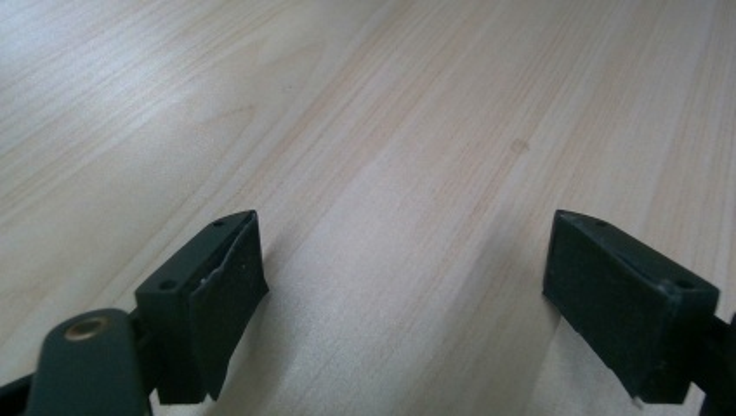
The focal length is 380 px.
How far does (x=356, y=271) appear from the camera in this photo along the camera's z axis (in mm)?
106

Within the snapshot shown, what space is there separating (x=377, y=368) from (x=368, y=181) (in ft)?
0.182

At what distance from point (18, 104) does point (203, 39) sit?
2.73 inches

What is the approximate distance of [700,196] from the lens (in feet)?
0.388

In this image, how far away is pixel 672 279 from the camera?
2.32 inches

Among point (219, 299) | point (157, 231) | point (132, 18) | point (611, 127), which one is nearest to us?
point (219, 299)

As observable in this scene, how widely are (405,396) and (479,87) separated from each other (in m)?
0.109

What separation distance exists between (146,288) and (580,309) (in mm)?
83

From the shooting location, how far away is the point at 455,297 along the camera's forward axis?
4.04 inches

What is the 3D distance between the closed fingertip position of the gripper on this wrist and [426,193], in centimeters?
1.6

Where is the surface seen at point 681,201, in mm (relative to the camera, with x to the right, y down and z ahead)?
(98, -2, 117)

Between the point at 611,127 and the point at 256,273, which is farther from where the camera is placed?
the point at 611,127

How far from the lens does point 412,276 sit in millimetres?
105

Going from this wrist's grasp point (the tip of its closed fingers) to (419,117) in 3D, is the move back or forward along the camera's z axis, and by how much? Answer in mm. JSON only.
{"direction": "forward", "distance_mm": 20}

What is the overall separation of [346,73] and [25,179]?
112 mm

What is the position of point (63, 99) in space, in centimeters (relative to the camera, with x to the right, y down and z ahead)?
(-11.1, -4.0, 13.6)

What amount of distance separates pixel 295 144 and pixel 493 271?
74 mm

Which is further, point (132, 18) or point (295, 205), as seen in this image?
point (132, 18)

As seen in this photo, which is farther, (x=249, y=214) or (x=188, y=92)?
(x=188, y=92)

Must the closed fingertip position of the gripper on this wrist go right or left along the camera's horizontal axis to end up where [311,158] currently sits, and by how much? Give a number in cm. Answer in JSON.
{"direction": "left", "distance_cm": 2.8}

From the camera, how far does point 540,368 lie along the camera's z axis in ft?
0.309

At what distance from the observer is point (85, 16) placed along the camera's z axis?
159mm

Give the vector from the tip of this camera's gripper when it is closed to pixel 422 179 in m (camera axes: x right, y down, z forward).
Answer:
(0.008, -0.017, 0.007)

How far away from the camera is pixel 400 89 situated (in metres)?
0.140

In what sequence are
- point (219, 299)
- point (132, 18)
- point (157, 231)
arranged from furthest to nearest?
1. point (132, 18)
2. point (157, 231)
3. point (219, 299)

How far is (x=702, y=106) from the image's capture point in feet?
0.450

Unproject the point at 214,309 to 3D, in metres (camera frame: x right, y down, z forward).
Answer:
(-0.028, 0.018, 0.067)
